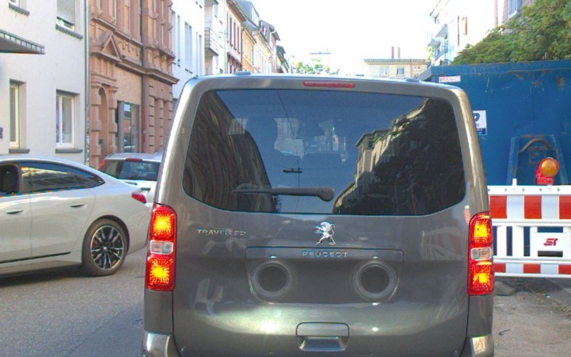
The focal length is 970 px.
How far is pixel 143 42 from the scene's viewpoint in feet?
112

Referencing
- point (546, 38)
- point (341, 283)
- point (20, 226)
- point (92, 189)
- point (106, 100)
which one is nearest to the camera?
point (341, 283)

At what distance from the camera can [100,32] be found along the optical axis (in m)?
28.0

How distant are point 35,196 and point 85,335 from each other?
3.68m

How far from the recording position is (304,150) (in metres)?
4.85

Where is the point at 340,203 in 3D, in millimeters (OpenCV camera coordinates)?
(275, 119, 4802)

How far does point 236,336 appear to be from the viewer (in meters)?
4.79

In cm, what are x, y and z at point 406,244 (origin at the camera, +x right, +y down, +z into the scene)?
(60, 31, 477)

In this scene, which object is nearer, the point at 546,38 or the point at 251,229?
the point at 251,229

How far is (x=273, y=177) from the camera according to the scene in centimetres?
479

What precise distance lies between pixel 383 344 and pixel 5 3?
17.6 metres

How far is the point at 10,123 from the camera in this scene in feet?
68.9

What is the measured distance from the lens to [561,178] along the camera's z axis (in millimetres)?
12107

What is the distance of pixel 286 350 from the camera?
4.74 m

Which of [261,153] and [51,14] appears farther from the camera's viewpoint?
[51,14]

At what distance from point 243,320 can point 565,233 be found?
8.27 meters

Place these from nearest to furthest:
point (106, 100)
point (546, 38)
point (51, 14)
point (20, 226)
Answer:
point (20, 226) → point (546, 38) → point (51, 14) → point (106, 100)

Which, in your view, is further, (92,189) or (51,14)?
(51,14)

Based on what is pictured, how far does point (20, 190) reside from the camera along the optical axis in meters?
12.5

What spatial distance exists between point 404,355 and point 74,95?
22.7m

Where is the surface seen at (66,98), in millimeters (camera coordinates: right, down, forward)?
(-5748, -2025, 26381)

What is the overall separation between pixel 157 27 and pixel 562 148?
1037 inches

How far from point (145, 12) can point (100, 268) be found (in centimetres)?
2318
